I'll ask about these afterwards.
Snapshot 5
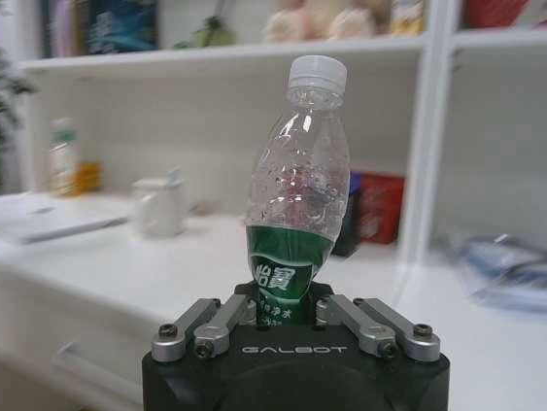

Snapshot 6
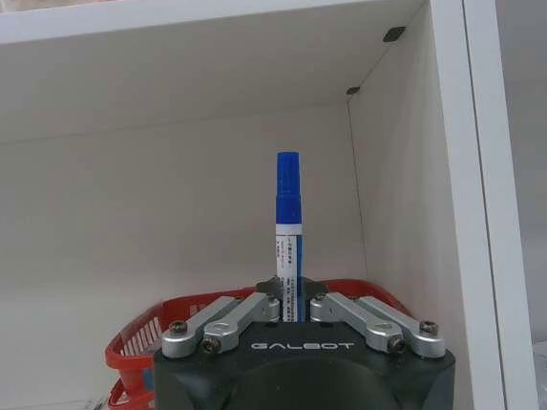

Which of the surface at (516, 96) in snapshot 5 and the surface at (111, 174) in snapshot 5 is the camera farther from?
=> I'd go with the surface at (111, 174) in snapshot 5.
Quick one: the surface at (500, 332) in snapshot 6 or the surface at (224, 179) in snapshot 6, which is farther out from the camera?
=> The surface at (224, 179) in snapshot 6, I'd say.
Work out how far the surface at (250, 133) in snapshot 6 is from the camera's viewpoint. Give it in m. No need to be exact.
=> Close to 0.45 m.
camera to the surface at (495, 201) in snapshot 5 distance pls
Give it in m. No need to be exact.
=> Around 0.72 m.
